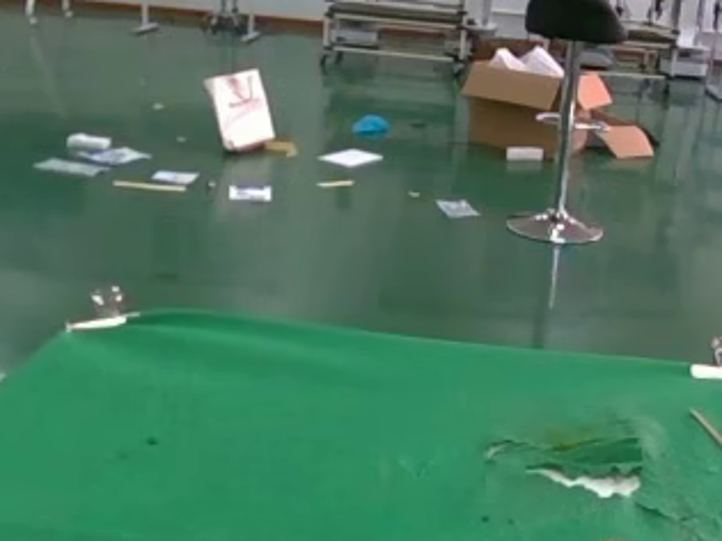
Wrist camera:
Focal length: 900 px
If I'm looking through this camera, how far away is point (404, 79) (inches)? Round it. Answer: 205 inches.
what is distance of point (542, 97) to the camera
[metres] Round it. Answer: 3.77 metres.
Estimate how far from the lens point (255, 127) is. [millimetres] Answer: 3673 millimetres.
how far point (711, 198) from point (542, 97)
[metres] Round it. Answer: 0.83 metres.
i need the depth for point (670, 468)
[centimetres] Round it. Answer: 63 centimetres.
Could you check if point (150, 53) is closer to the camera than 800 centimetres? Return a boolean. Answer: True
